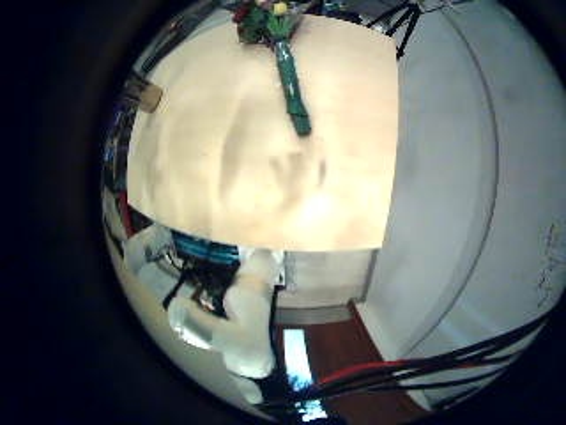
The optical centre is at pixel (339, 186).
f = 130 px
Camera distance of the point at [351, 151]?
a) 0.32 metres
b) 0.15 metres
a
How do the point at [393, 200] and the point at [306, 202] compare, which is closer to the camera?
a) the point at [306, 202]
b) the point at [393, 200]
a
Is the point at [237, 266] nearer the camera than the point at [259, 82], or is it the reverse?
a) the point at [237, 266]
b) the point at [259, 82]
b
Depth reading at the point at [232, 107]?
a) 0.23 metres
b) 0.11 metres
a
